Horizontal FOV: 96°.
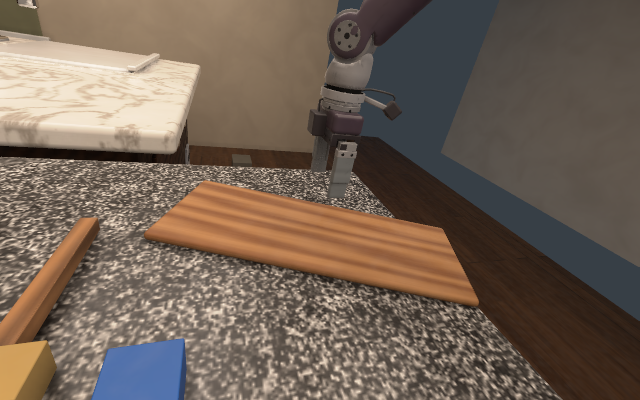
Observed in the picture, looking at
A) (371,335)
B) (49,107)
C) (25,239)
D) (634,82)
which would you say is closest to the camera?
(371,335)

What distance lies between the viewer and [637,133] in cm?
263.9

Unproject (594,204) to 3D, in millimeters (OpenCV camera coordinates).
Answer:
(2765, 45, 2936)

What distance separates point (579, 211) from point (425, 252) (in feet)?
11.504

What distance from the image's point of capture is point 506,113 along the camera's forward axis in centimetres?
383.0

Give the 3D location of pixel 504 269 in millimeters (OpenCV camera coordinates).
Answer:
(1409, 531, 2225)

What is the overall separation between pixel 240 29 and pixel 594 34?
356.4cm

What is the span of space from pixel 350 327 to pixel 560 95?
4.066m

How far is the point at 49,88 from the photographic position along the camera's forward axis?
38.33 inches

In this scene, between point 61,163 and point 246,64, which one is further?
point 246,64

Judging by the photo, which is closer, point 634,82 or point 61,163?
point 61,163

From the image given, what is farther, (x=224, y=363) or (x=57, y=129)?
(x=57, y=129)

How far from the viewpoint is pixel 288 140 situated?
3629 millimetres

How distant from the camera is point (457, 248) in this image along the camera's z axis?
237.2 centimetres

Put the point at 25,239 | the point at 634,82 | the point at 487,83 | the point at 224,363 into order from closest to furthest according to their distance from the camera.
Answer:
the point at 224,363 → the point at 25,239 → the point at 634,82 → the point at 487,83

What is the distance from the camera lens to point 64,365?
1.050 ft

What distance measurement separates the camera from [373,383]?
1.187 feet

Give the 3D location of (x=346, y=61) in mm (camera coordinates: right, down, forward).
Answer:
(38, -198, 416)

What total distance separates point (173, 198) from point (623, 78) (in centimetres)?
396.0

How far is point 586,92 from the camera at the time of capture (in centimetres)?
300.4

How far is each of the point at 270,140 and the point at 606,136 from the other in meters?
3.481

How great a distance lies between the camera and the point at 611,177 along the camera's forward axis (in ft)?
9.223

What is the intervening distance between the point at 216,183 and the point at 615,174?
3.714 metres
